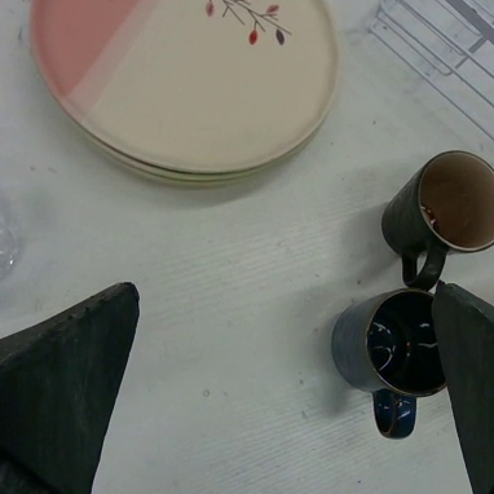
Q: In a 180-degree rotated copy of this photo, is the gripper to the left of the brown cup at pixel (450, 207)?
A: No
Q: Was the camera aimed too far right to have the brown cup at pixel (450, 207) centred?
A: No
